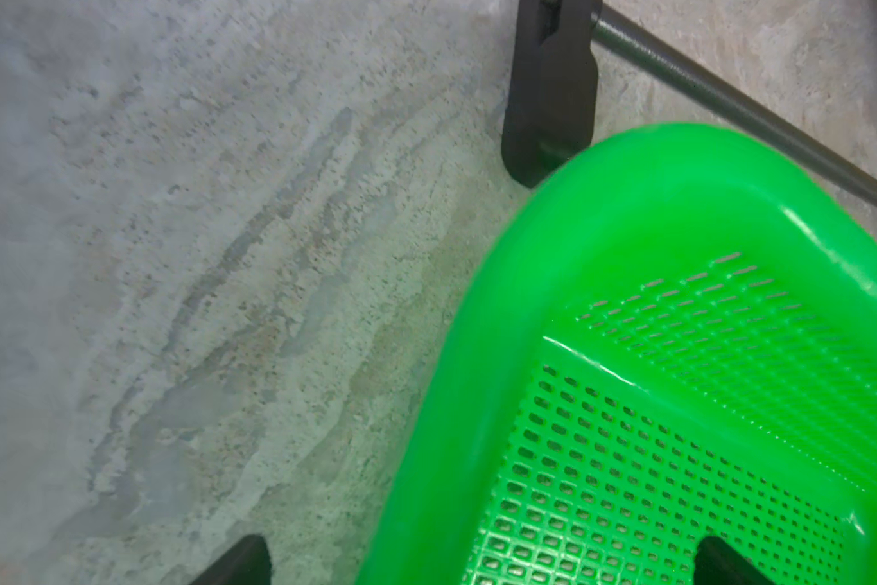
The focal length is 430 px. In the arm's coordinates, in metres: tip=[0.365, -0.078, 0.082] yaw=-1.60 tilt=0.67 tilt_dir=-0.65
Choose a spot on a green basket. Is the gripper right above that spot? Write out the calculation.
Green basket: at (699, 372)
Going straight down, the gripper lands at: (412, 467)
Offset right in the image ≈ 0.110 m
Offset up in the image ≈ 0.030 m
Image right, in the arm's axes = (cos(yaw), sin(yaw)) = (cos(-1.60), sin(-1.60)) = (-0.029, -1.000)
Image up, in the arm's axes = (-sin(yaw), cos(yaw)) = (1.000, -0.029)
Move = offset right × image right + offset up × image up = 0.110 × (-0.029, -1.000) + 0.030 × (1.000, -0.029) = (0.027, -0.111) m
Goal = tip + move = (0.365, -0.078) + (0.027, -0.111) = (0.392, -0.189) m
Length of the move = √(0.027² + (-0.111)²) = 0.114 m
Lined up (within 0.02 m)? 0.114 ≥ 0.02, so no
